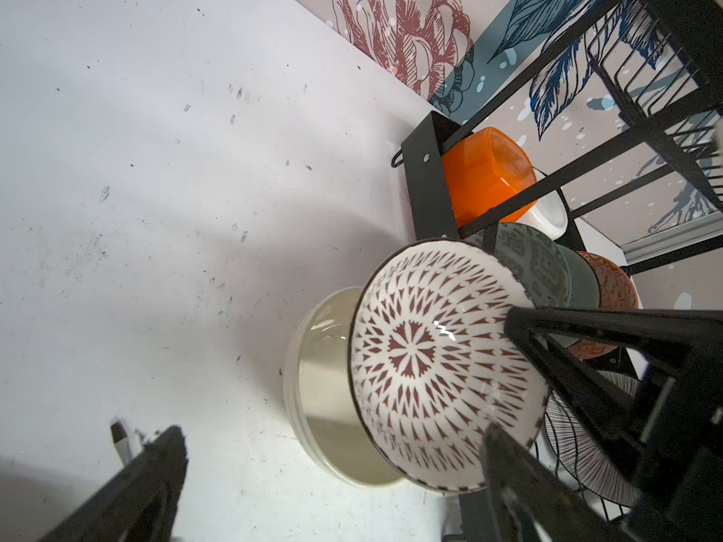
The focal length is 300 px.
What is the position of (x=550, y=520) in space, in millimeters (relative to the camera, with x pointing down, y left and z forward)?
(50, -40, 71)

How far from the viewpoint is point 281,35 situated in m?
0.368

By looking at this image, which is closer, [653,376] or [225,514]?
[653,376]

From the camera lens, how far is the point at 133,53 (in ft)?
0.806

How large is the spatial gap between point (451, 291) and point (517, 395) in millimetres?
64

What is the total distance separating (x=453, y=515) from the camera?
270 millimetres

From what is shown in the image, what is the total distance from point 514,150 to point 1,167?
1.453 ft

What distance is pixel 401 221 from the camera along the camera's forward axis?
1.213ft

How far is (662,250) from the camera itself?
0.784 meters

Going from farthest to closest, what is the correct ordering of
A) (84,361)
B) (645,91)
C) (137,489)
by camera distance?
(645,91), (84,361), (137,489)

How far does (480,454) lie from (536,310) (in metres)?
0.095

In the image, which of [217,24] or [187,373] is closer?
[187,373]

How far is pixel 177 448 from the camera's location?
8.6cm

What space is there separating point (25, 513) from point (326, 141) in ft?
1.143

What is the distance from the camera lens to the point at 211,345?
20.5 cm

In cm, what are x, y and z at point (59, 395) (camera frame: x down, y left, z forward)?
(6.4, 16.6, 15.2)

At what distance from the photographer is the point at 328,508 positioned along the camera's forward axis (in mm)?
214
